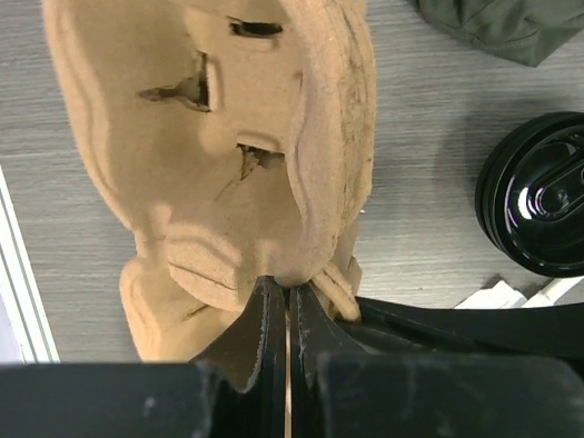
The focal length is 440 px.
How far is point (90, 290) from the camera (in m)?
0.33
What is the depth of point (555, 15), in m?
0.21
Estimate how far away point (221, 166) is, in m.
0.17
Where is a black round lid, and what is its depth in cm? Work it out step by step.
Location: (564, 191)
Opposite edges: (562, 112), (562, 278)
Size in the image = 278 − 112 = 166 px
True size ≈ 9.2 cm
Depth = focal length × true size / size in the image = 440 × 9.2 / 166 = 24.4 cm
